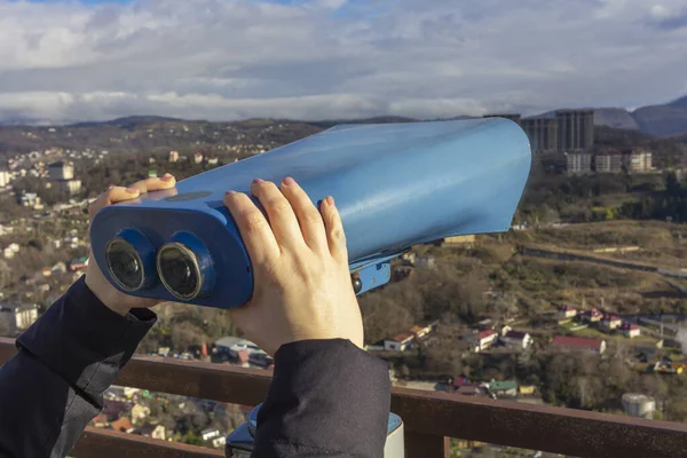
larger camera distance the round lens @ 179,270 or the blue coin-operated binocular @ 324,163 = the blue coin-operated binocular
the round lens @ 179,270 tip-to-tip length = 53 millimeters
